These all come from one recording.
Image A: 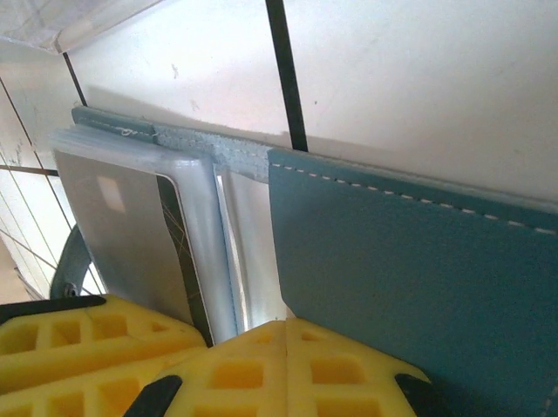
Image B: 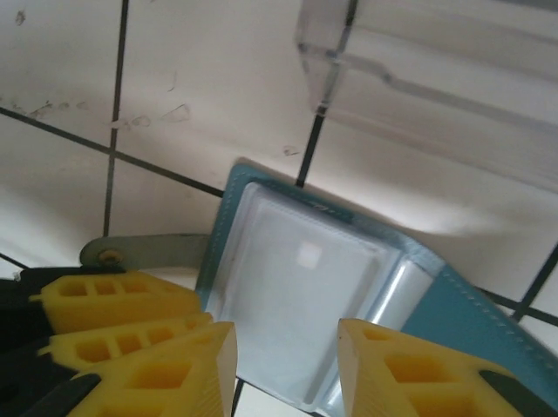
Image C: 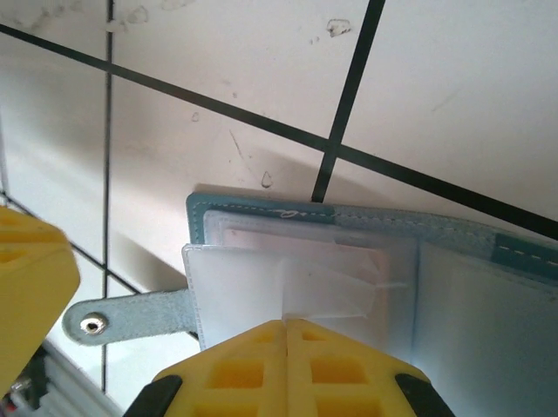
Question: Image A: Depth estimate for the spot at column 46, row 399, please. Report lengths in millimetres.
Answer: 81 mm.

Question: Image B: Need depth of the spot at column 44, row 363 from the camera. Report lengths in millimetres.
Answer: 99 mm.

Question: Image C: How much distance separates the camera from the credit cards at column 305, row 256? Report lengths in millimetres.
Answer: 106 mm.

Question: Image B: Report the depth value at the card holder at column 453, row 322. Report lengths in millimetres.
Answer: 139 mm.

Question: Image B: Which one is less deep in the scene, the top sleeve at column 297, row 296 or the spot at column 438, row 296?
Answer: The spot at column 438, row 296.

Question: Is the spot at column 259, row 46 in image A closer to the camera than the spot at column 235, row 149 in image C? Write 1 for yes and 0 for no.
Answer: 1

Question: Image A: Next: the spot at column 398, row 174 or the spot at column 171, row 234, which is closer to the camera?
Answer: The spot at column 398, row 174.

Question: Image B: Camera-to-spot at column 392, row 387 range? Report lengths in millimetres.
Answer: 58 mm.

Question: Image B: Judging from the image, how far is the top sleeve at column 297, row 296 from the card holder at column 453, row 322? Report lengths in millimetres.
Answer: 68 mm.

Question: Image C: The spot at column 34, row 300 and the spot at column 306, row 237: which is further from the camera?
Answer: The spot at column 306, row 237.

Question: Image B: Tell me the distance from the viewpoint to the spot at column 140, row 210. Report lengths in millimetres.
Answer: 182 mm.

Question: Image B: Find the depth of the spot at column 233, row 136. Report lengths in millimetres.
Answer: 153 mm.

